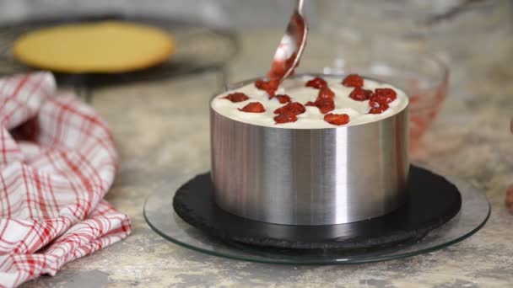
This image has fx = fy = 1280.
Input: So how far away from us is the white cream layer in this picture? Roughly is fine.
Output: 1194 millimeters
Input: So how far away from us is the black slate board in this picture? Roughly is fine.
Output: 1098 millimeters
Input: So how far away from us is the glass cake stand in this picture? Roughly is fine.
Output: 1095 millimeters
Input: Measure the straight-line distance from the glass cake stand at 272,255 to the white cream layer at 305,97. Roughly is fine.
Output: 174 millimeters
